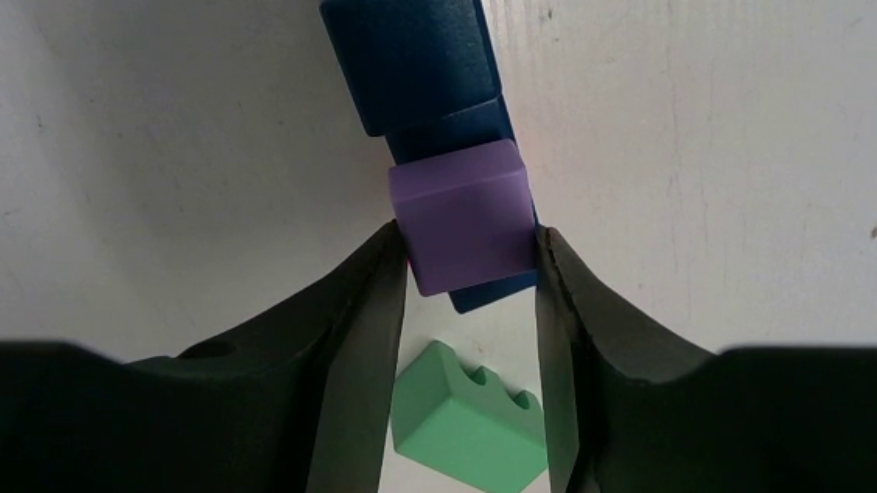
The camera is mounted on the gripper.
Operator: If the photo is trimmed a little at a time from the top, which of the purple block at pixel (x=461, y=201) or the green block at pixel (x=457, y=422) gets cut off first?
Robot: the purple block
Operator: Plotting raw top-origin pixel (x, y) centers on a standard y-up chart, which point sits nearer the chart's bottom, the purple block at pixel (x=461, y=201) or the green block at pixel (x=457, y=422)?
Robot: the purple block
